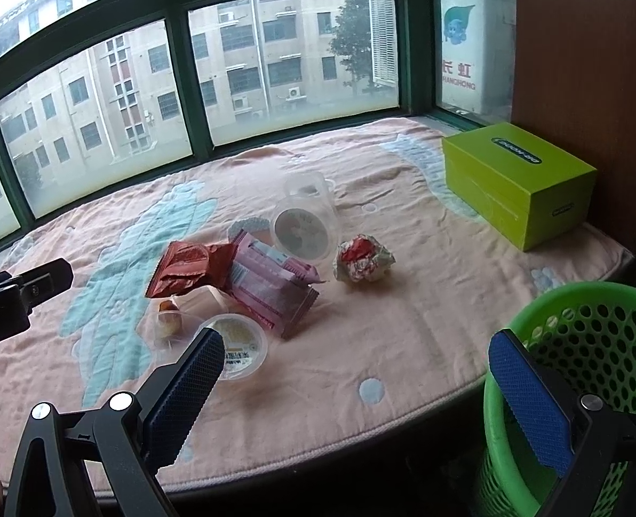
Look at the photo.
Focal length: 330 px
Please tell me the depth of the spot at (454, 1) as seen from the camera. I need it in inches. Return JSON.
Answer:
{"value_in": 30.5}
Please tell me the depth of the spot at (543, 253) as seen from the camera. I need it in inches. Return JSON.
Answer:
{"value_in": 13.7}
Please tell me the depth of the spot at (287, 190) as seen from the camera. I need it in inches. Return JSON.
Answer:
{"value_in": 23.0}
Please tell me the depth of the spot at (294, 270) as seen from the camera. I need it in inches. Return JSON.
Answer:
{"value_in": 13.6}
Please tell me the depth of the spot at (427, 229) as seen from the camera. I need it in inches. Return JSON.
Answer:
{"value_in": 16.9}
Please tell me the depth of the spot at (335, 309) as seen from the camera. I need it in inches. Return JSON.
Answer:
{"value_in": 13.7}
